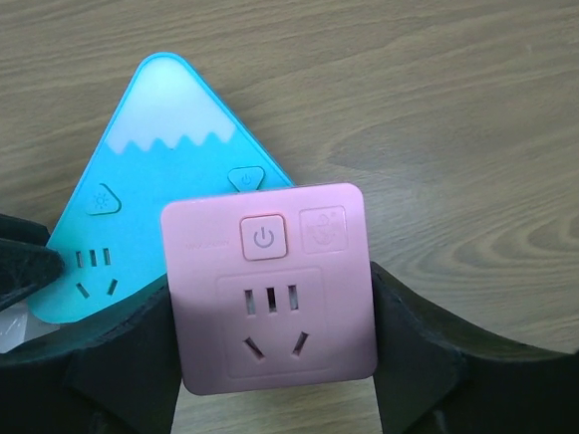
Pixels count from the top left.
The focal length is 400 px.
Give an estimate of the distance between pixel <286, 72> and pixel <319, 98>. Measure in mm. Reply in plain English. I get 24 millimetres.
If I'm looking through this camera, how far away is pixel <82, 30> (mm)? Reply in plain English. Its depth is about 229 millimetres.
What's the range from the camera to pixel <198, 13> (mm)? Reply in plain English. That's 231 millimetres.
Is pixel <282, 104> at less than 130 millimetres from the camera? No.
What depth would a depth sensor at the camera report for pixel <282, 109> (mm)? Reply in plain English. Depth: 221 millimetres.
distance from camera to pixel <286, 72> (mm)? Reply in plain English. About 225 millimetres.
